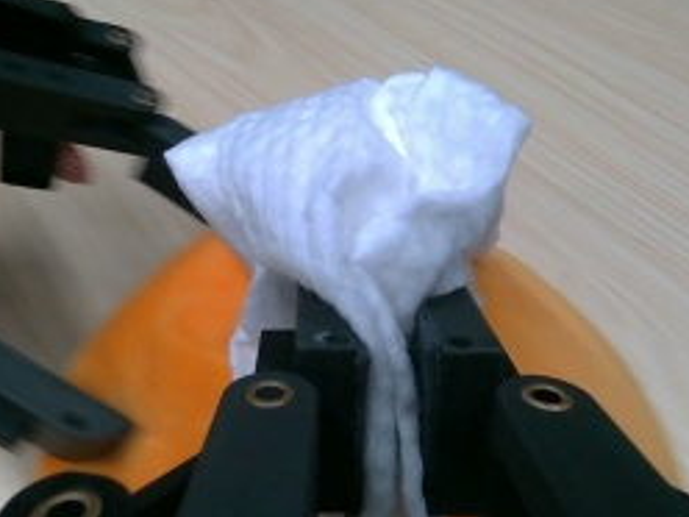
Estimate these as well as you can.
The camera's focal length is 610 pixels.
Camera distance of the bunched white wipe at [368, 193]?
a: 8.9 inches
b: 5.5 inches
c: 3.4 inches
c
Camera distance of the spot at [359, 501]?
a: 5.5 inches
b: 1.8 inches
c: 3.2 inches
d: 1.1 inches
c
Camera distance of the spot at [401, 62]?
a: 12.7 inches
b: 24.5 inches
a
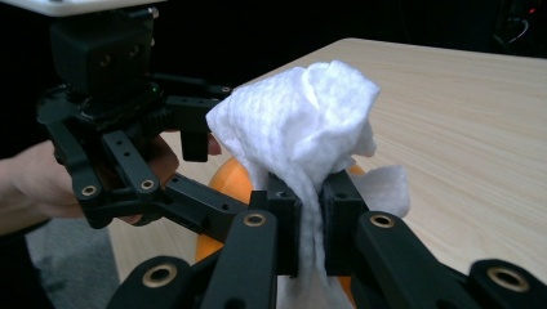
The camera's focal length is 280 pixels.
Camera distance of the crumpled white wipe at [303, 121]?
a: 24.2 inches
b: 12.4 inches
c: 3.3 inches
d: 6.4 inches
c
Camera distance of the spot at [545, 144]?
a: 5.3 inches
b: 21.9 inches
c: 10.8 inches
c
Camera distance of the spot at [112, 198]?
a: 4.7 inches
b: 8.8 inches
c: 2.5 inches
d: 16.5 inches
a
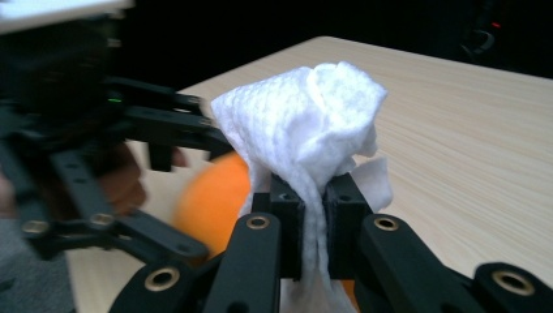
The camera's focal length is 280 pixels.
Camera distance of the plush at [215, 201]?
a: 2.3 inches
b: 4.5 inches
b
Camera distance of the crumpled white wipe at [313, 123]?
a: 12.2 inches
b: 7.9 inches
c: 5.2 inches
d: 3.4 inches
d
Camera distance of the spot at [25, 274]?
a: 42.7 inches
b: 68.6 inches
a
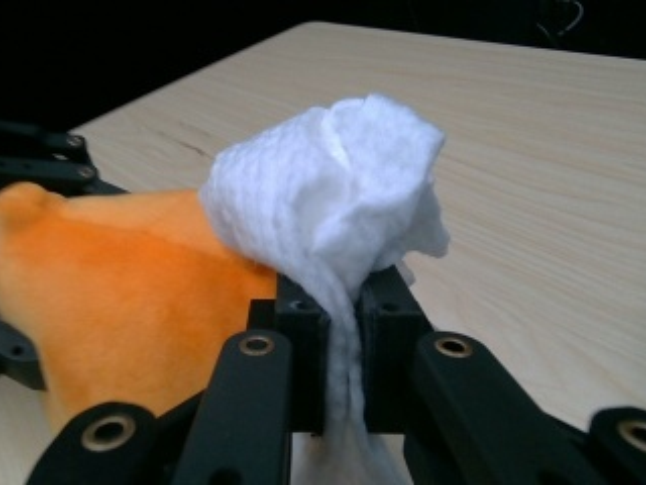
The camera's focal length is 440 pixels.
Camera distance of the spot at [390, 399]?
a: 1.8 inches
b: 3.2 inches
b
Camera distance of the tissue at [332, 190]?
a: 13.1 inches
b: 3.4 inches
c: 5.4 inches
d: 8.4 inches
b
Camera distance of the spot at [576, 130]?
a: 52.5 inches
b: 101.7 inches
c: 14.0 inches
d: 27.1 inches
c
